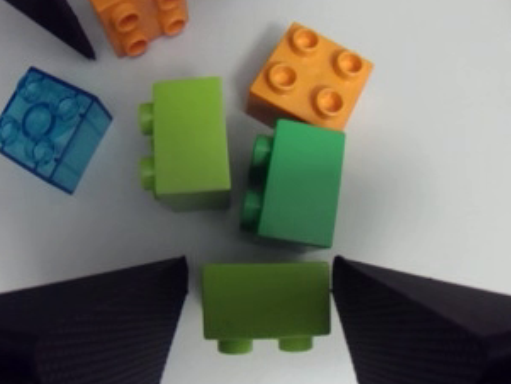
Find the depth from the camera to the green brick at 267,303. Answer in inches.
3.5 inches.
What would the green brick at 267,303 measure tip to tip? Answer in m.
0.031 metres.
